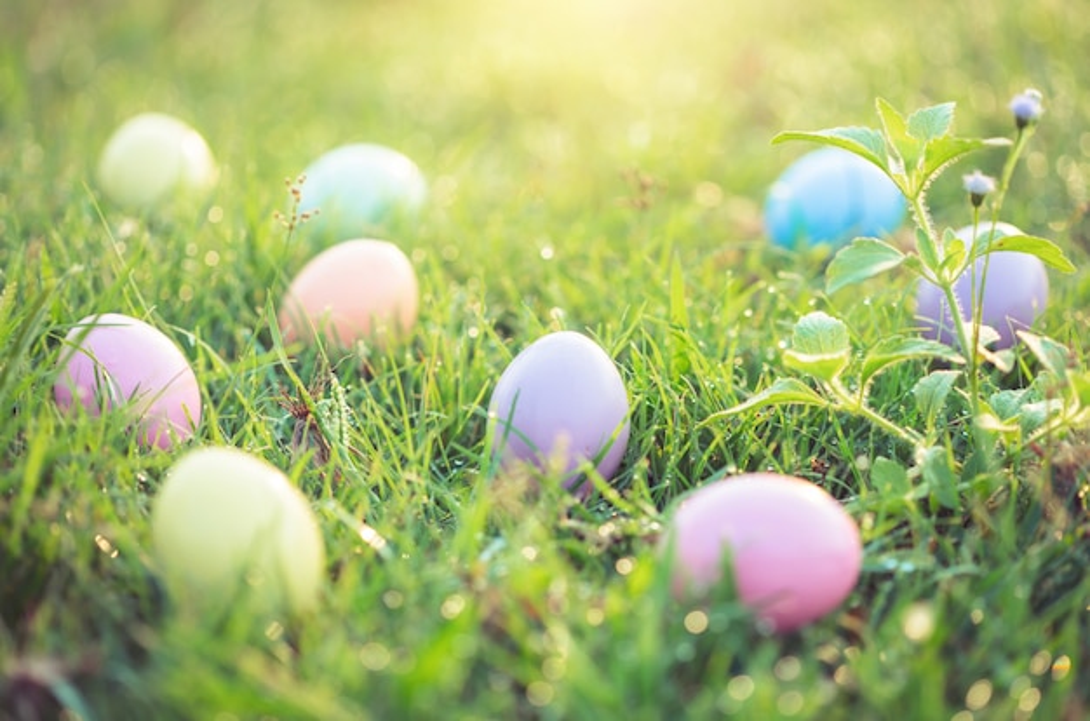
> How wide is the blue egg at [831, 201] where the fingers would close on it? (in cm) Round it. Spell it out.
Four centimetres
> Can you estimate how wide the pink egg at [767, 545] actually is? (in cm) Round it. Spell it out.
Four centimetres
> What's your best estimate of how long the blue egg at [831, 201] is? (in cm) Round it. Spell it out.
Six centimetres
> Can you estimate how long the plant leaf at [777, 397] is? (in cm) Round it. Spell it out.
Three centimetres
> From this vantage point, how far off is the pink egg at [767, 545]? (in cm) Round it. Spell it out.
Forty-six centimetres
